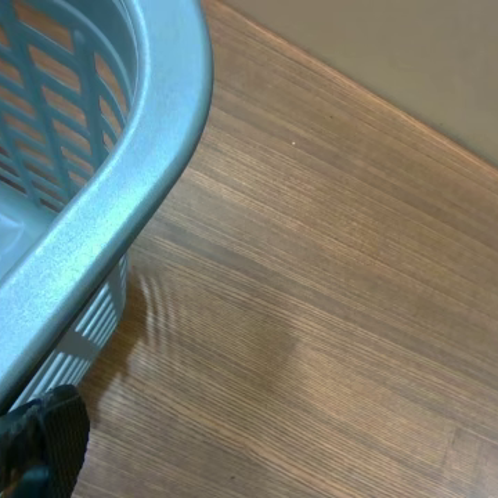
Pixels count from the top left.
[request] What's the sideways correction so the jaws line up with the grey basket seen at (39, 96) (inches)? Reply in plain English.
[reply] Roughly 5.0in left.
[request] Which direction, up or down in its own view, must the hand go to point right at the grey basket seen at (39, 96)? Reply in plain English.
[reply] Up, in the image.
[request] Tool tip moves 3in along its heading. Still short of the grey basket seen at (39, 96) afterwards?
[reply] Yes
